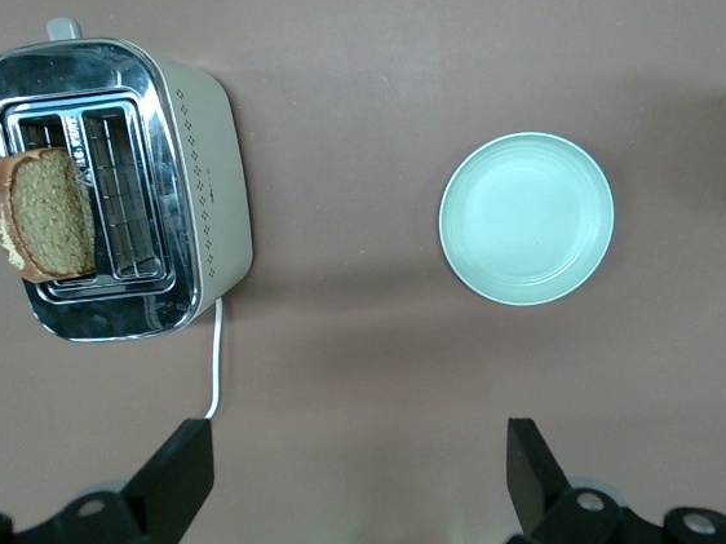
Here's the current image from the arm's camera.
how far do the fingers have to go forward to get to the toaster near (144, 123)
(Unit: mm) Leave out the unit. 246
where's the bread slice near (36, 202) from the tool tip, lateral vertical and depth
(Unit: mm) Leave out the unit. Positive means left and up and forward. +267, +72, +227
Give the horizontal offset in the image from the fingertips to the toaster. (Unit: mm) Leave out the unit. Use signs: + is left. +189
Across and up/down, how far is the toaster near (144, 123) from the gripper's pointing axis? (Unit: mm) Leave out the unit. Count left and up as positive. +189, +134
